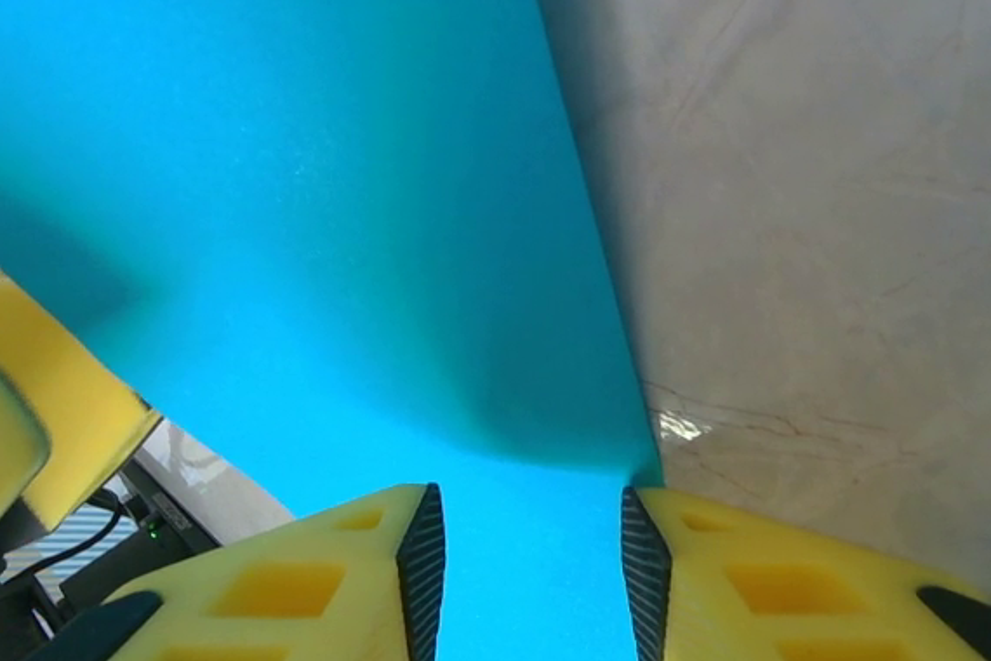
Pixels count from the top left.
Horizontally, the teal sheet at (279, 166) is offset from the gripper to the left.
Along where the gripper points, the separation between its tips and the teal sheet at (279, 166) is 1.7 cm.
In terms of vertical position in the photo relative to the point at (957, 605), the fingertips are further up.
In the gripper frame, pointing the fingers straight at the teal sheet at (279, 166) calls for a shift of 3.3 cm left and 4.4 cm up.
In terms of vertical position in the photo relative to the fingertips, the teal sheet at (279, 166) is further up.
